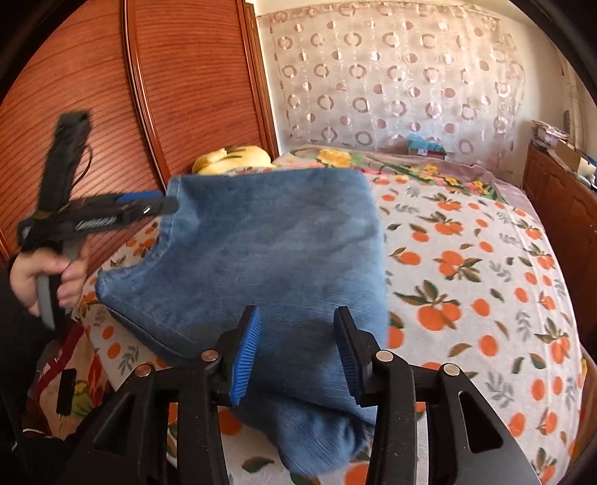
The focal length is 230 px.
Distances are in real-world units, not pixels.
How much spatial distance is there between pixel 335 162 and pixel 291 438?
1.22 meters

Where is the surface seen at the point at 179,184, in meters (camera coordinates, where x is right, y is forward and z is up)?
(-0.147, 0.254, 0.087)

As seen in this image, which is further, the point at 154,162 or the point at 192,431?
the point at 154,162

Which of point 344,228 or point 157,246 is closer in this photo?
point 344,228

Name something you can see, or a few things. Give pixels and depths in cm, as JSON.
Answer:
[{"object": "orange-print bedspread", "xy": [485, 284], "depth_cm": 18.1}]

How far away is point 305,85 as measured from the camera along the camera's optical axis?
1.70m

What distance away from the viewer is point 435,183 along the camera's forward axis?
914 millimetres

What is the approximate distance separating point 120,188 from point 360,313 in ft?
2.76

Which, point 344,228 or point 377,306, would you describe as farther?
point 344,228

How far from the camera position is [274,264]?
0.19m

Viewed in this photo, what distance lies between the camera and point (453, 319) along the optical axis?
6.36 inches

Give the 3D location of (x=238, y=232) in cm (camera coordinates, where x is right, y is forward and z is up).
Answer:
(-6.0, 23.4, 2.2)

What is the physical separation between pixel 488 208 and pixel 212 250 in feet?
1.36

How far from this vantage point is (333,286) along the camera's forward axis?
0.16 metres

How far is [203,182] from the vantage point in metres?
0.26

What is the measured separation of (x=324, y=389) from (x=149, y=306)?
16.5 cm

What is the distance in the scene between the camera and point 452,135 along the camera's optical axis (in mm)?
1409

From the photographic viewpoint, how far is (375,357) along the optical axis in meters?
0.08
